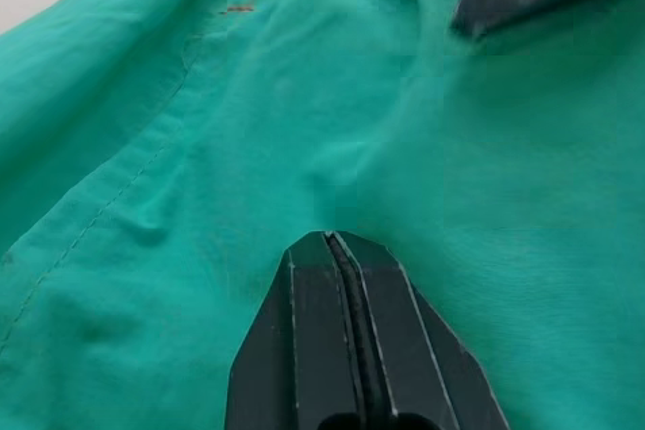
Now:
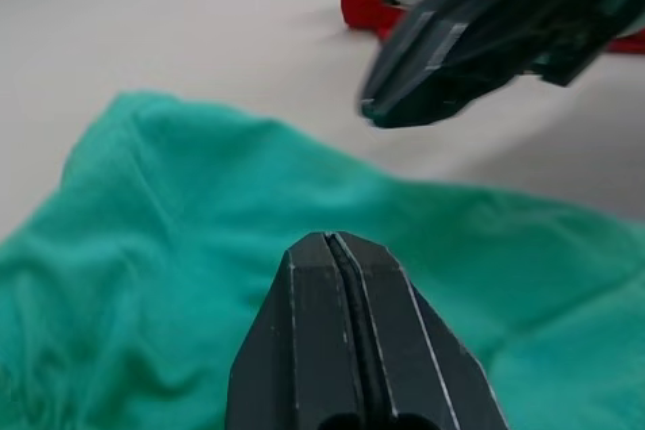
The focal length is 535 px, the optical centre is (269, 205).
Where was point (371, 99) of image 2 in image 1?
moved
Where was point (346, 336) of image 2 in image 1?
on the gripper
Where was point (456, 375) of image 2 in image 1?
on the gripper
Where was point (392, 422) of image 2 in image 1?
on the gripper
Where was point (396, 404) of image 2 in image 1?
on the gripper
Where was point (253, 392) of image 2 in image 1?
on the gripper
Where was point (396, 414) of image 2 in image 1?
on the gripper
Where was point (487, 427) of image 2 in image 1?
on the gripper
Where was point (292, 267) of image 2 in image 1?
on the gripper
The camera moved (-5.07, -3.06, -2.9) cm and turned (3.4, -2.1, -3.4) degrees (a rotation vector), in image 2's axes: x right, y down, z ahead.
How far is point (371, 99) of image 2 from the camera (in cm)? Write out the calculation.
In image 1: it moved, so can't triangulate
Depth by eye ≈ 15.6 cm
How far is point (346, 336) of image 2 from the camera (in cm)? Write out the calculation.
In image 1: it moves with the camera, so can't triangulate
Depth by eye ≈ 6.6 cm
